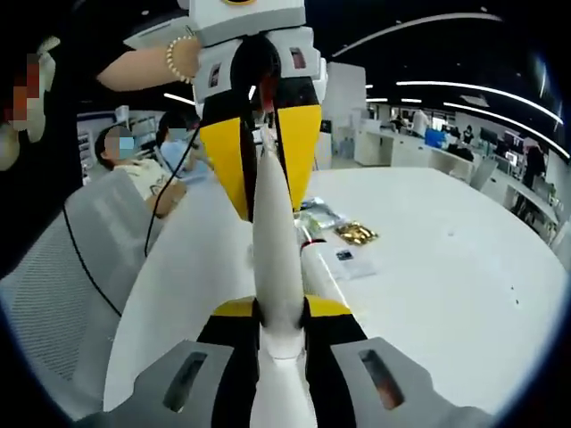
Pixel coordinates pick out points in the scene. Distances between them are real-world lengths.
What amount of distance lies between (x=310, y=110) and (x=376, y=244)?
27.3cm

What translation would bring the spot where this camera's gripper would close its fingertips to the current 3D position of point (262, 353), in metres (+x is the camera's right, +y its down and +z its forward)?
(-0.031, 0.081, 0.022)

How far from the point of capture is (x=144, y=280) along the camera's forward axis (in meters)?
0.229

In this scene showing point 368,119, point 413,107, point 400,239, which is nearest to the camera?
point 400,239

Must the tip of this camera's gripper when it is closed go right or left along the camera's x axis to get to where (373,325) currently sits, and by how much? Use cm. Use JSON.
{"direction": "right", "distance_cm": 8.9}

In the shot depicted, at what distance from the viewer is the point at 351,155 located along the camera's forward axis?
3817 millimetres

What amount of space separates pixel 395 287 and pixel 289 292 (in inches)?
7.78

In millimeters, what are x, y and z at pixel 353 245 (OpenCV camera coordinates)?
(117, 49, 292)

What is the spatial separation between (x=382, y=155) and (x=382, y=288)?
12.659 feet

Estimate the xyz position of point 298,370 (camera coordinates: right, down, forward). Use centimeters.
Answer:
(1.5, 14.4, 13.2)

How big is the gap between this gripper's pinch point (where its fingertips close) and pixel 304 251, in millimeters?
112

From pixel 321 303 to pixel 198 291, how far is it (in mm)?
194

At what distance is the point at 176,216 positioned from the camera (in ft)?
1.378

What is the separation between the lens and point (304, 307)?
9.3 cm

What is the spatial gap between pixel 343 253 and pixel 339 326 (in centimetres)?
21.5

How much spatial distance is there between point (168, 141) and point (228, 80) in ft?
5.416

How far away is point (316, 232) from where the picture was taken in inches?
12.98

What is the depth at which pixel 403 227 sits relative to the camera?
12.82 inches

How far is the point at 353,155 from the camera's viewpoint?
146.63 inches

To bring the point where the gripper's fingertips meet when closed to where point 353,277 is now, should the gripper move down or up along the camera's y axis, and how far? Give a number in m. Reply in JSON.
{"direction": "down", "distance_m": 0.029}

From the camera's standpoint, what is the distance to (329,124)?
4.050 m

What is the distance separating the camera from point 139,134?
4.074 metres

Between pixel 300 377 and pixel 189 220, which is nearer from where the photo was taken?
pixel 300 377

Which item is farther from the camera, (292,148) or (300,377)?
(300,377)

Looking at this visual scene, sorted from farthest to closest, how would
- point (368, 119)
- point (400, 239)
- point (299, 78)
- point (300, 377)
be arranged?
point (368, 119) → point (400, 239) → point (300, 377) → point (299, 78)

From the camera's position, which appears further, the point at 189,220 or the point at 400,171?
the point at 400,171

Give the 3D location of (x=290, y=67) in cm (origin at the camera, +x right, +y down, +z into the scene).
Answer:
(0.4, -8.1, 8.0)
